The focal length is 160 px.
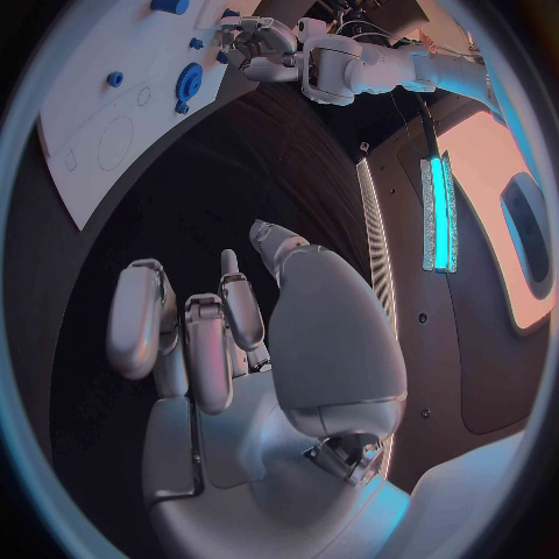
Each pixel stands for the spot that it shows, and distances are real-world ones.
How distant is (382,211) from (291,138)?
57.58 inches

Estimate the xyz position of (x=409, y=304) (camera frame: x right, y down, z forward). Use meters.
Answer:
(1.277, 0.192, 1.171)

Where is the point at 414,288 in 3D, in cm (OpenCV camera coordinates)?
(134.8, 6.9, 117.7)

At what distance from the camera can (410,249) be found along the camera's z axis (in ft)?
4.293

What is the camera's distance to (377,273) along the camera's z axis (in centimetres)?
147.1

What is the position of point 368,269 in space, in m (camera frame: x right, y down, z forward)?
(1.000, -0.083, 1.510)

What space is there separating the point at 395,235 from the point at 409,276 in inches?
18.93

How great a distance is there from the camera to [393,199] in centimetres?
168.2

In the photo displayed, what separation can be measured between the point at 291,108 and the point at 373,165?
1.722 meters

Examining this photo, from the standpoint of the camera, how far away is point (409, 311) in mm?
1151

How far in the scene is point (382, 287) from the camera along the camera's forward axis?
1.400 metres

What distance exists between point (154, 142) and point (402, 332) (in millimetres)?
1794

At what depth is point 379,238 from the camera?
1655 mm

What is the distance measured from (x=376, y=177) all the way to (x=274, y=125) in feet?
6.378

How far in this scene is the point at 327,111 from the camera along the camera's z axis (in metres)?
2.129

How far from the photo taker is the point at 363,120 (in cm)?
203.2

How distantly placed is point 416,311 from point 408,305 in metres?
0.098

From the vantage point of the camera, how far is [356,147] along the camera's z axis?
2463 millimetres
